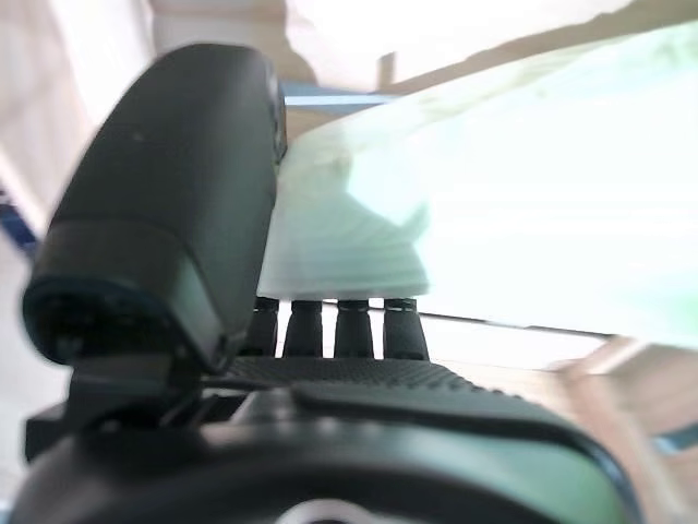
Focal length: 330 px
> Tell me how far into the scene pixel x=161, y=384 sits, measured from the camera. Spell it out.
five centimetres
